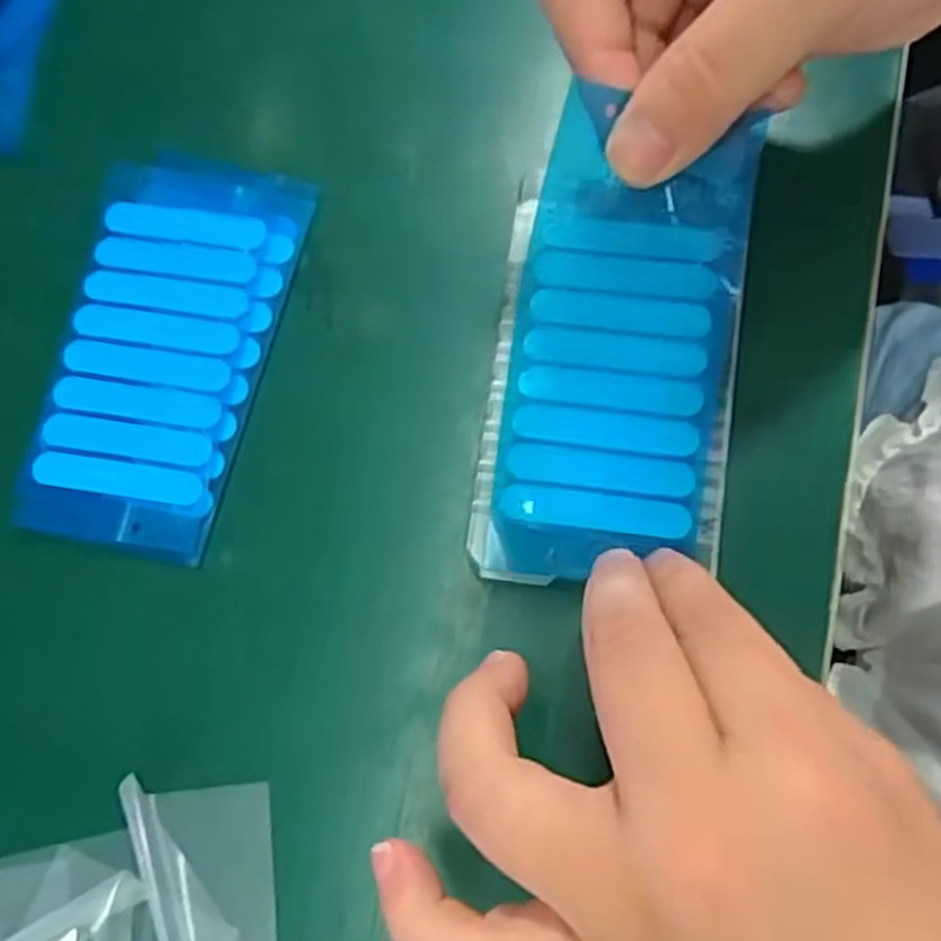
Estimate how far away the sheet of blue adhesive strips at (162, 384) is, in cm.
27.8
